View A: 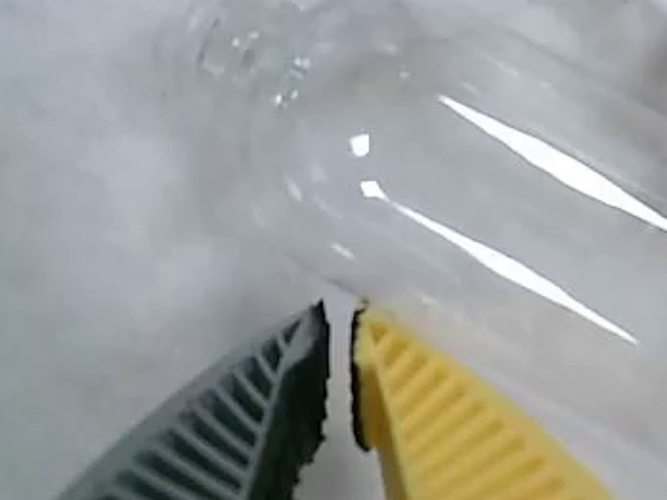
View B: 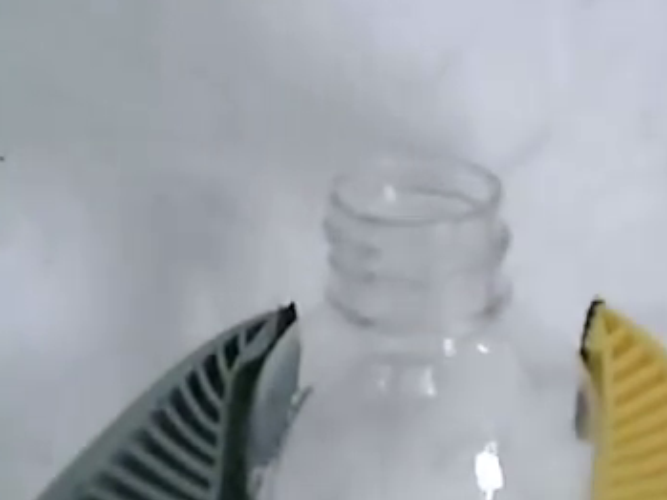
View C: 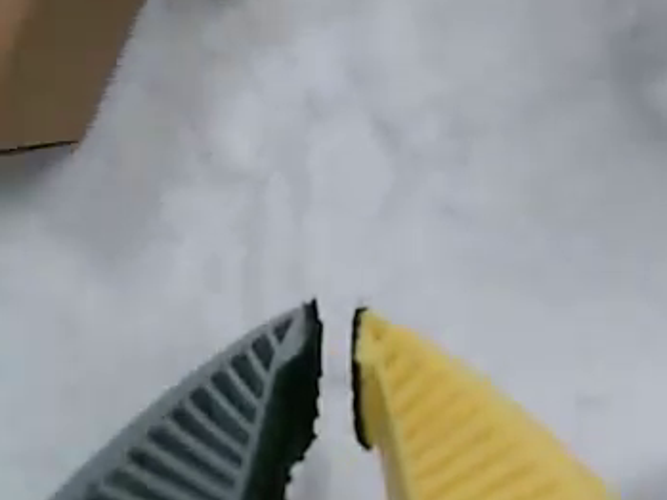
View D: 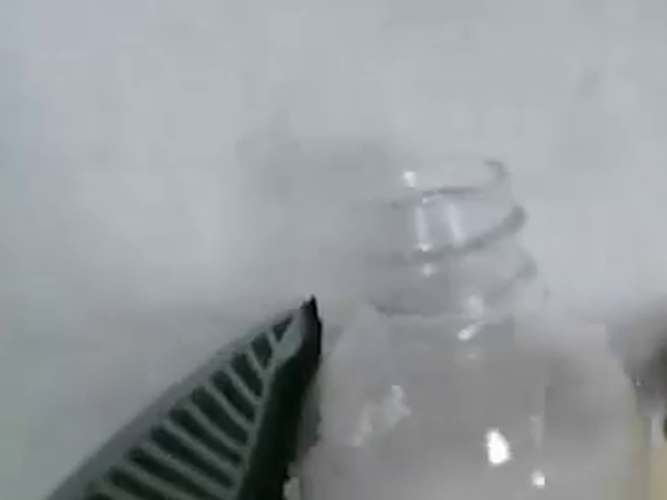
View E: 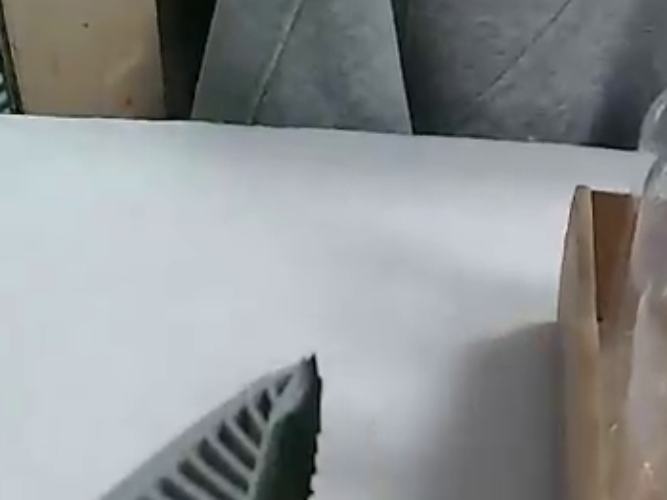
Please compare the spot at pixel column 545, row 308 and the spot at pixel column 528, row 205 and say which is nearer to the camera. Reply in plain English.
When the spot at pixel column 545, row 308 and the spot at pixel column 528, row 205 are compared by distance to the camera, the closer is the spot at pixel column 545, row 308.
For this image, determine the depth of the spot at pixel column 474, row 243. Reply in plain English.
The depth of the spot at pixel column 474, row 243 is 38.5 centimetres.
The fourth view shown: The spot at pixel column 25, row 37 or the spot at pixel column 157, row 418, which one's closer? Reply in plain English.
For the spot at pixel column 157, row 418 versus the spot at pixel column 25, row 37, closer to the camera is the spot at pixel column 157, row 418.
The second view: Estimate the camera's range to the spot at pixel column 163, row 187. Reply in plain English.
The distance from the camera to the spot at pixel column 163, row 187 is 14.6 centimetres.
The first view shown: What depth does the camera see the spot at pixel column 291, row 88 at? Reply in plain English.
The estimated depth of the spot at pixel column 291, row 88 from the camera is 14.6 centimetres.
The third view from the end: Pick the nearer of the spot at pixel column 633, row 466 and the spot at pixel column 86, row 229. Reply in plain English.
Of the spot at pixel column 633, row 466 and the spot at pixel column 86, row 229, nearest the camera position is the spot at pixel column 633, row 466.
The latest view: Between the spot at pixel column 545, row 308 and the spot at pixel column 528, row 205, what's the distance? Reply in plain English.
The 3D distance between the spot at pixel column 545, row 308 and the spot at pixel column 528, row 205 comes to 9.1 centimetres.
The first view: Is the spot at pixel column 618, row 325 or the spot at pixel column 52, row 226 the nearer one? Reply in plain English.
Depth-wise, of the spot at pixel column 618, row 325 and the spot at pixel column 52, row 226, the nearer is the spot at pixel column 618, row 325.
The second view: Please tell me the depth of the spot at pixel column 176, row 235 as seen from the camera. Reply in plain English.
Relative to the camera, the spot at pixel column 176, row 235 sits at a depth of 14.8 centimetres.
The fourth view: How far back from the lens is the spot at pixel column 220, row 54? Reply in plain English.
The spot at pixel column 220, row 54 is at a depth of 12.7 centimetres.
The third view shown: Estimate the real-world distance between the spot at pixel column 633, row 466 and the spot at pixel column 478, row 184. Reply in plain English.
The spot at pixel column 633, row 466 and the spot at pixel column 478, row 184 are 8.8 centimetres apart.
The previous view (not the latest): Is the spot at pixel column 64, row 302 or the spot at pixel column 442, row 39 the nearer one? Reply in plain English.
The spot at pixel column 64, row 302 and the spot at pixel column 442, row 39 differ in depth, and the closer of them is the spot at pixel column 442, row 39.
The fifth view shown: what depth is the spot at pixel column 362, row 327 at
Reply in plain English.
Along the camera's viewing axis, the spot at pixel column 362, row 327 is 32.4 centimetres out.
